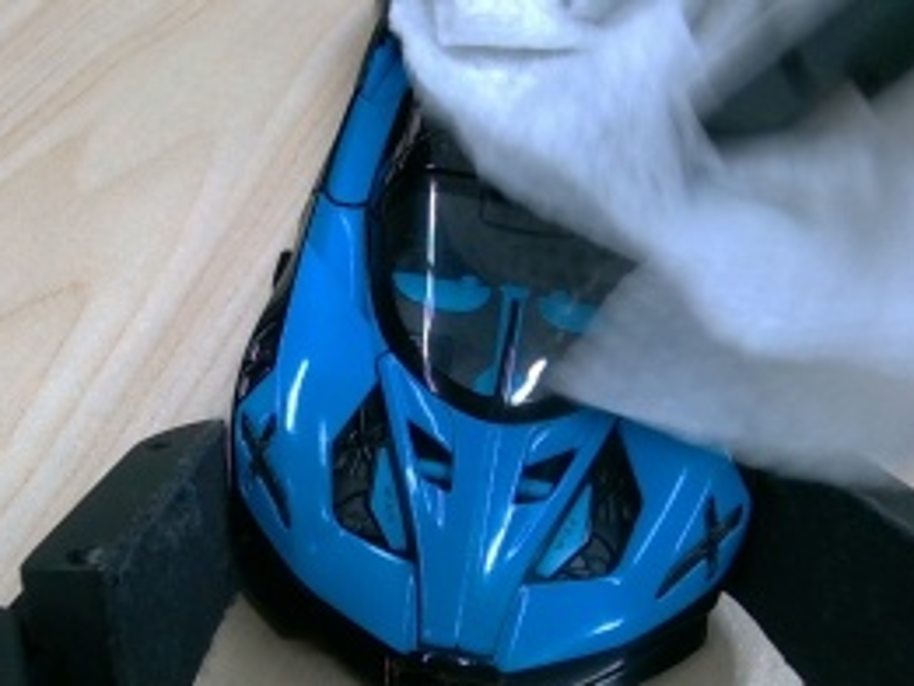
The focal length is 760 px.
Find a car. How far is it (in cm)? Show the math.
Location: (492, 533)
Endpoints: (263, 312), (748, 513)
Span in the image = √((748 - 263)² + (513 - 312)²) = 525 px
Real span ≈ 5.9 cm
Distance from the camera = focal length × real span / span in the image = 760 × 5.9 / 525 = 8.5 cm
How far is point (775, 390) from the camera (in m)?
0.080
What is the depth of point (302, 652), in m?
0.103
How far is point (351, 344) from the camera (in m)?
0.087
